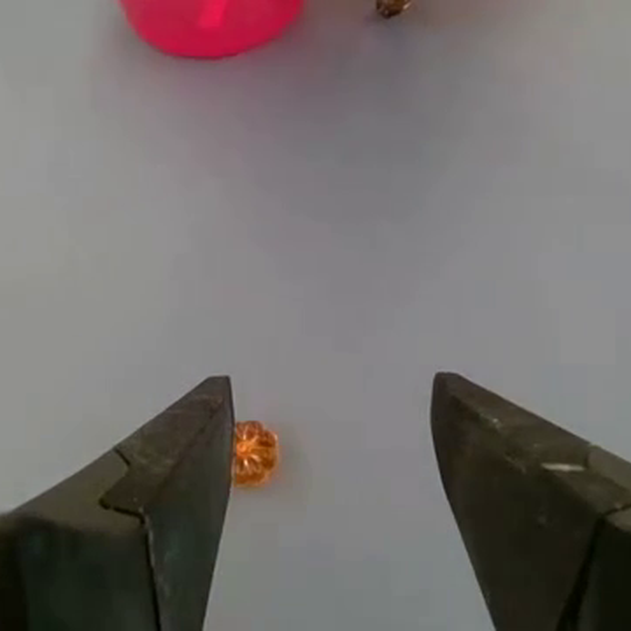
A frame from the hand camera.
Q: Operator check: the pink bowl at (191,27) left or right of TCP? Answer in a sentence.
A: It's left for the pink bowl at (191,27).
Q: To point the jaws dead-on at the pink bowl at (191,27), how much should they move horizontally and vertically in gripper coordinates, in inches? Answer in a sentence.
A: Move the gripper 2.0 inches left and 3.5 inches up.
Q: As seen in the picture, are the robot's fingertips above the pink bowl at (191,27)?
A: No.
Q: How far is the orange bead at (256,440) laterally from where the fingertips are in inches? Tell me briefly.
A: 0.6 inches left, more or less.
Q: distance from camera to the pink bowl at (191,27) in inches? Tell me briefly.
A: 10.9 inches.
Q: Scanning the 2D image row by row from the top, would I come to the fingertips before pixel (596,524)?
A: Yes.
